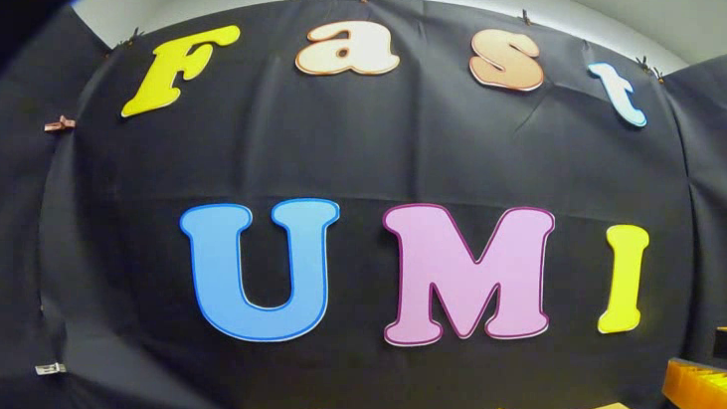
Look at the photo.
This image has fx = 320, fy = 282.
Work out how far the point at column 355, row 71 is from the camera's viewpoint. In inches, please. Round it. roughly 26 inches
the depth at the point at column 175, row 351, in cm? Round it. roughly 56 centimetres
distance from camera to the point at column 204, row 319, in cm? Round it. roughly 57 centimetres
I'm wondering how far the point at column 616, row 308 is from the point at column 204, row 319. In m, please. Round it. roughly 0.91 metres
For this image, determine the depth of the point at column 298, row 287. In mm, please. roughly 558 millimetres
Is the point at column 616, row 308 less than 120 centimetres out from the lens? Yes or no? yes
